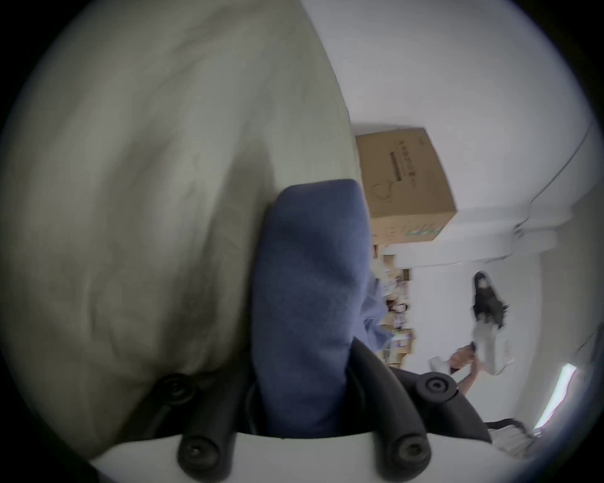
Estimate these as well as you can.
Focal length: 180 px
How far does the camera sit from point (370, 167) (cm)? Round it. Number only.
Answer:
92
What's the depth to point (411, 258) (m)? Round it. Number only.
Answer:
2.43
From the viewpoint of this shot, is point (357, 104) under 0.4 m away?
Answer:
No.
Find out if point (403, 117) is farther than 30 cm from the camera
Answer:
Yes.
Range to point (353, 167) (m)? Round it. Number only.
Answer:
0.54
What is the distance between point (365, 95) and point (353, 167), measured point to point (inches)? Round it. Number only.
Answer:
23
